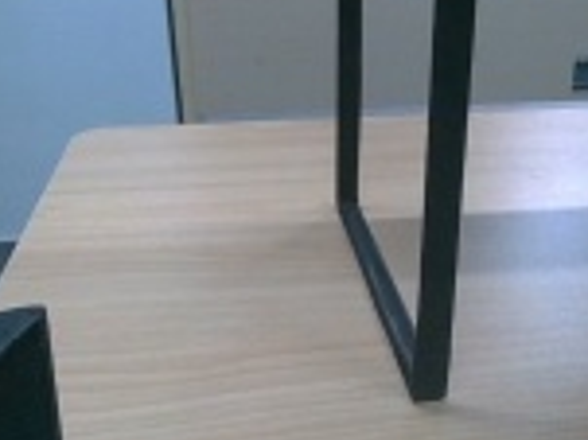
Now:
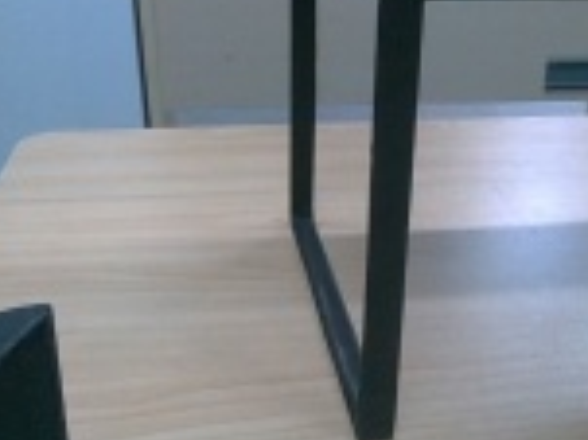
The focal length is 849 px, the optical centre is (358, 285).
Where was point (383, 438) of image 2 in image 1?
[437, 397]
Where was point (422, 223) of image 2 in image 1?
[468, 204]
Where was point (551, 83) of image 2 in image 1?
[578, 83]
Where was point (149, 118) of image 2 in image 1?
[184, 121]
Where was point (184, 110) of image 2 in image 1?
[217, 114]
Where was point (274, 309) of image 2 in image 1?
[326, 285]
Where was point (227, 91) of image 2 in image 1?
[259, 94]
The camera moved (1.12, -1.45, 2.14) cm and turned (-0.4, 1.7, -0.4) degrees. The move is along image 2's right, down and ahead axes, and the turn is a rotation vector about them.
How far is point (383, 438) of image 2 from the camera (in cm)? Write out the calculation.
Match in image 1: (437, 397)
Lens distortion: small
With the camera's turn undone = (437, 397) rotated by (0.4, -1.7, 0.4) degrees = (411, 391)
Disparity in y = 391 - 438 = -47 px
Pixels from centre = 391 - 285 = 106 px
Depth = (focal length · move down - pixels from centre · move ahead) / disparity = (849 · (-1.45) - 106 · 2.14) / (-47) = (-1231.05 - 226.84) / (-47) = -1457.89 / (-47) = 31.0 cm
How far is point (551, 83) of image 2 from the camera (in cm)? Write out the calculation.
Match in image 1: (578, 83)
Lens distortion: small
With the camera's turn undone = (578, 83) rotated by (0.4, -1.7, 0.4) degrees = (553, 80)
Disparity in y = 80 - 83 = -3 px, too small to triangulate
Depth by eye ≈ 178.5 cm
